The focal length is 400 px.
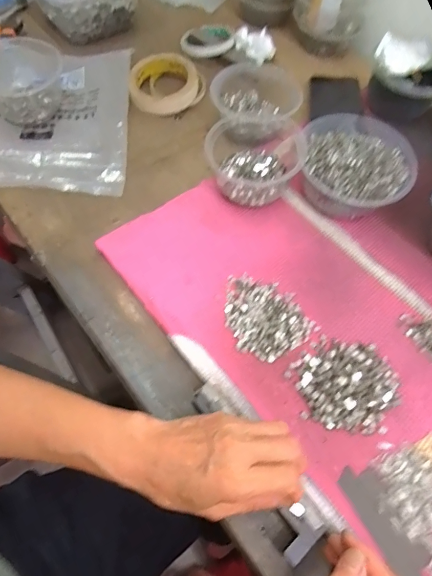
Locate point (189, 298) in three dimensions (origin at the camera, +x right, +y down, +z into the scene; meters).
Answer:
(-0.029, 0.011, 0.424)

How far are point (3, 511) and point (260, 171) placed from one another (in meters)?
0.51

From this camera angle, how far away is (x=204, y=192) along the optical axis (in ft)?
1.60

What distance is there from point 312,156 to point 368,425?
29.0cm

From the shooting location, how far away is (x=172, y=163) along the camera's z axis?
1.740 ft

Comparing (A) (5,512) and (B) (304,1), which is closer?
(A) (5,512)

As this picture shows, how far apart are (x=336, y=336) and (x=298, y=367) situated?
2.22 inches

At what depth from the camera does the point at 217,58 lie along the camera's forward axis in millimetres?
615

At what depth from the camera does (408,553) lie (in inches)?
12.77

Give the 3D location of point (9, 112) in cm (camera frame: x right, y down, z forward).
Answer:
(-27.7, -23.5, 53.6)

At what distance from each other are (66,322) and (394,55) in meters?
0.97

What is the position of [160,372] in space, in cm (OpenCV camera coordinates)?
(-5.5, 8.3, 39.6)

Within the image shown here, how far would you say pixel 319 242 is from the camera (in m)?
0.46

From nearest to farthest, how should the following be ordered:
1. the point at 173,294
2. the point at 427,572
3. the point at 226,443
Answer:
the point at 226,443
the point at 427,572
the point at 173,294

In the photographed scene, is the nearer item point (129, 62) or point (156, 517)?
point (156, 517)

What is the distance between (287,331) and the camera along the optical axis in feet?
1.33

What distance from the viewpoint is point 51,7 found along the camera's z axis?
593mm

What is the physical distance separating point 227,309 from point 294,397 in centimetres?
11.0

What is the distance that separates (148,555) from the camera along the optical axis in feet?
1.67

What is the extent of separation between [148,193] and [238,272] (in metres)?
0.16

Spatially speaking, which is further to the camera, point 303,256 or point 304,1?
point 304,1

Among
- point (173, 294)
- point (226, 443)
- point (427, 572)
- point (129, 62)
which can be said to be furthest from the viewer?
point (129, 62)

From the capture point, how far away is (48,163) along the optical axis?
506 millimetres
